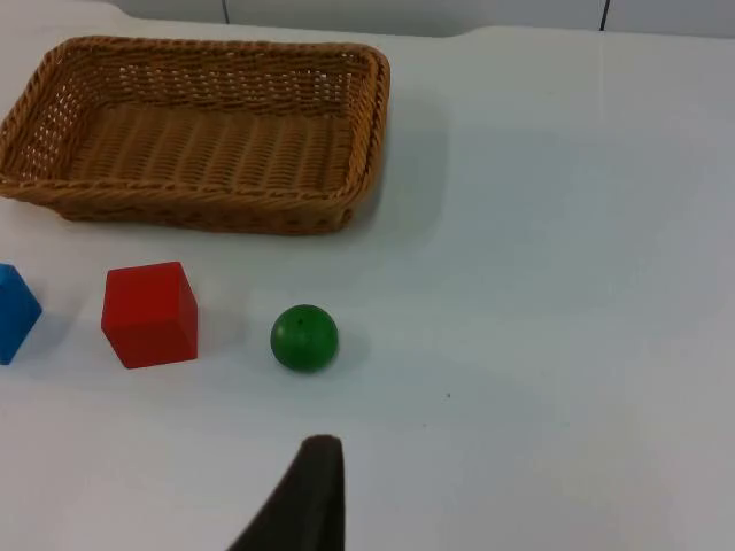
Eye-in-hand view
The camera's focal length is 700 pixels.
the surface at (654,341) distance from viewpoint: 460 millimeters
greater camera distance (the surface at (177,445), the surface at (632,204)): the surface at (632,204)
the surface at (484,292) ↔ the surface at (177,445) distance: 229 millimeters
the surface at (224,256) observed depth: 532 millimeters
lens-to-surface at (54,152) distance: 581 millimeters
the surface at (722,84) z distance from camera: 632 millimeters
